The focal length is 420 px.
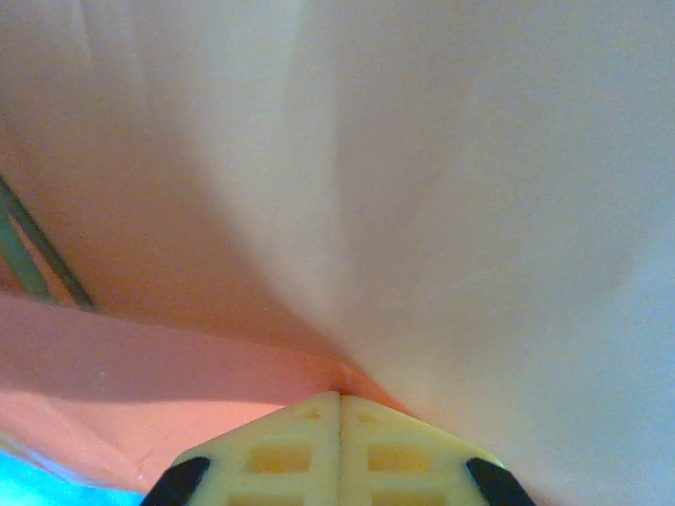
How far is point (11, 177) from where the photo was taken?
0.100 meters

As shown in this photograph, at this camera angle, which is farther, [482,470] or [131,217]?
[131,217]

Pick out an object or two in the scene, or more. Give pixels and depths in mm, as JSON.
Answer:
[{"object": "paper", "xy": [422, 158], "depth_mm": 62}]

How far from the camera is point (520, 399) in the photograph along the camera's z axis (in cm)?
7.6

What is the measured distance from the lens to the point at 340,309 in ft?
0.272

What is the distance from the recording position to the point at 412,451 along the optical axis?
0.231 ft

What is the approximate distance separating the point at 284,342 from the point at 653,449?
0.229 feet

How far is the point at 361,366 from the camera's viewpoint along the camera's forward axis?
88 millimetres

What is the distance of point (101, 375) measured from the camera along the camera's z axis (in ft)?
0.370

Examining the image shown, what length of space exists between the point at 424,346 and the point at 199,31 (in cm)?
6.7

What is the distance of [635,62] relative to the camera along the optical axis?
0.047m

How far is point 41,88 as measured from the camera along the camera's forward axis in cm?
8.5

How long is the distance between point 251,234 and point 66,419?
0.102 meters

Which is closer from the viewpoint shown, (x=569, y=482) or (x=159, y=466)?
(x=569, y=482)

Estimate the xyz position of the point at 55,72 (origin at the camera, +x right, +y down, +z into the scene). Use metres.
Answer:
(-0.056, -0.037, 0.082)

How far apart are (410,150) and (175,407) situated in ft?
0.302

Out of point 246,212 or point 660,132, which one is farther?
point 246,212

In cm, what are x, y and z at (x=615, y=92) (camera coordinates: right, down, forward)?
(3.3, -1.9, 4.9)
